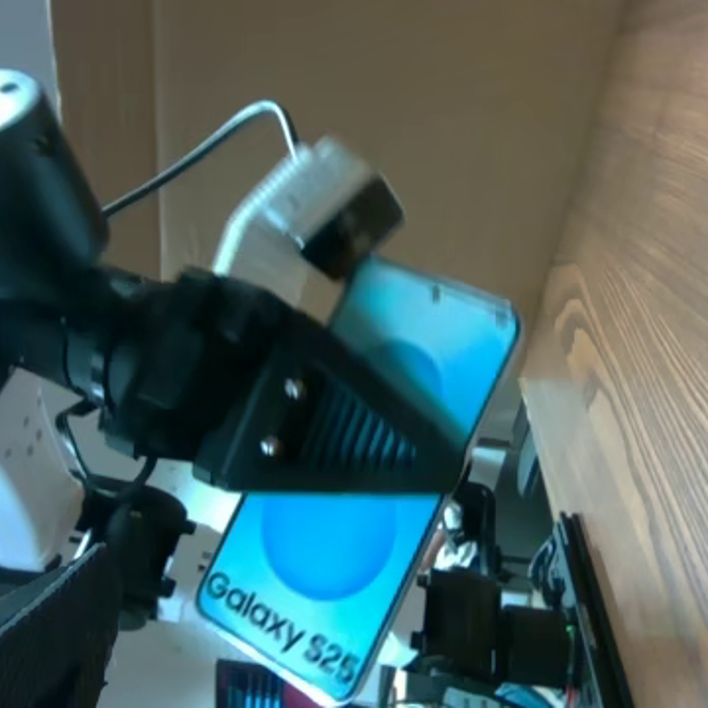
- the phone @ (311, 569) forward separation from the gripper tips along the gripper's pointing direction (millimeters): 95
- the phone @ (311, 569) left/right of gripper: left
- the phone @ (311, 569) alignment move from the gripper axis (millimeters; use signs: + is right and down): [-40, 87]
